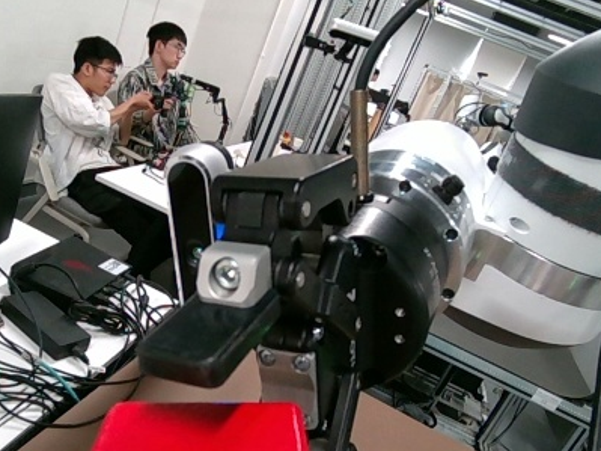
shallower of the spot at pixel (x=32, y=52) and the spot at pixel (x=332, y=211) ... the spot at pixel (x=332, y=211)
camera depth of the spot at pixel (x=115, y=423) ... 0.128 metres
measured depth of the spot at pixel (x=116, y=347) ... 1.172 metres
